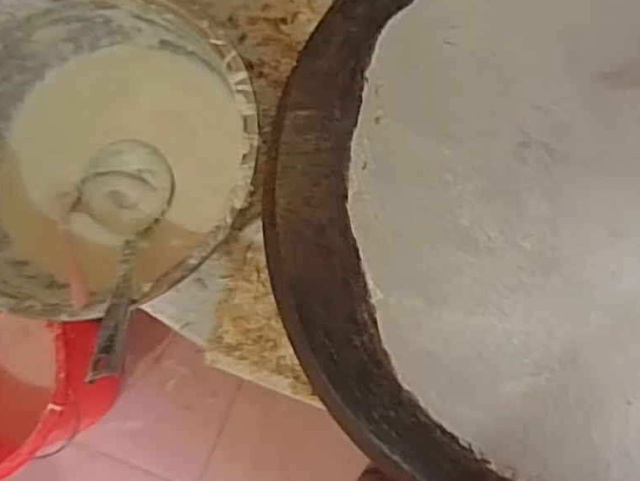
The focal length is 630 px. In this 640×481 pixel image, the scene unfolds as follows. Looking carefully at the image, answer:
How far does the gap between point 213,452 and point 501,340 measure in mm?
1031

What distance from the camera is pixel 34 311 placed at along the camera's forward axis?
2.344 feet

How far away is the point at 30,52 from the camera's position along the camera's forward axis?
32.90 inches

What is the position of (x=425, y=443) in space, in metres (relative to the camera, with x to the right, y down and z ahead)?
(0.082, 0.153, 0.461)

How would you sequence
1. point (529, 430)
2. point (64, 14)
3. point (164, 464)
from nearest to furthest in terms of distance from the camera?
point (529, 430) → point (64, 14) → point (164, 464)

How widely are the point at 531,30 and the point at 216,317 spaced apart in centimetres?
51.4

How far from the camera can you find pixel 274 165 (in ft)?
1.722

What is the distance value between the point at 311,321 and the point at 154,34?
20.18 inches

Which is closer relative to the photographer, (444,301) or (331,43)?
(444,301)

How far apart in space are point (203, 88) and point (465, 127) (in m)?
0.433

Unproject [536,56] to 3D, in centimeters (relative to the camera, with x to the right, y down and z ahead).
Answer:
(17.3, -14.4, 48.2)

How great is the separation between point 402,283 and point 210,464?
3.344 feet

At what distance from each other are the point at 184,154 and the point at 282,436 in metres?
0.724

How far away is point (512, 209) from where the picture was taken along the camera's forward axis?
1.551 ft

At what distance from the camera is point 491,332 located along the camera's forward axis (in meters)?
0.461

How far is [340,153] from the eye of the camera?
0.507 m

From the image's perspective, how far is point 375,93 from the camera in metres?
0.511

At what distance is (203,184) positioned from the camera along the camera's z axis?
2.709ft

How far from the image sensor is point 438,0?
513 mm

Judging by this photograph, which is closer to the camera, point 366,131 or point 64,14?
point 366,131

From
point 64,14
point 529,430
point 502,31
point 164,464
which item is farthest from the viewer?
point 164,464

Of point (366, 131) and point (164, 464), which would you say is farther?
point (164, 464)

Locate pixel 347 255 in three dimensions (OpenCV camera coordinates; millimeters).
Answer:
(26, 12, 493)
